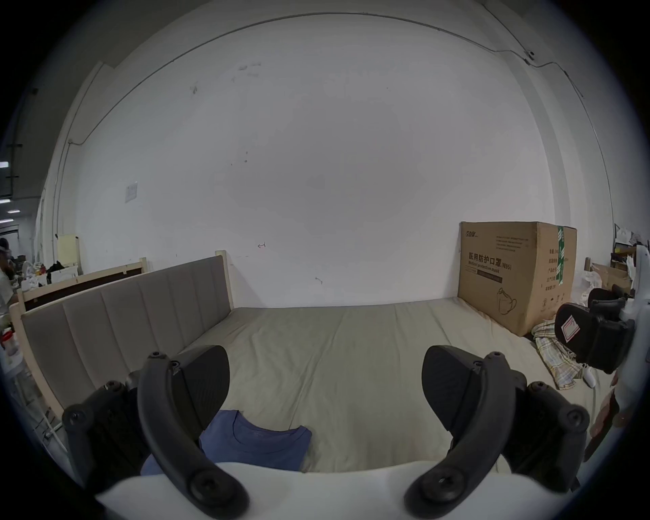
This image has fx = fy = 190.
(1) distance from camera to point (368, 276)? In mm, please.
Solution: 1104 millimeters from the camera.
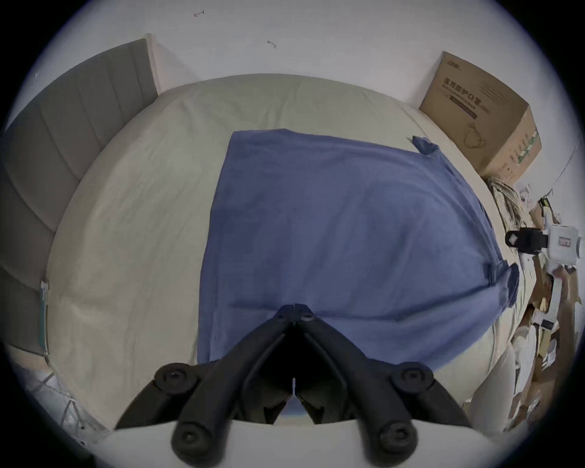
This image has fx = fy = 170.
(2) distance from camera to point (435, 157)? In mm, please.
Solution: 334 millimeters from the camera.
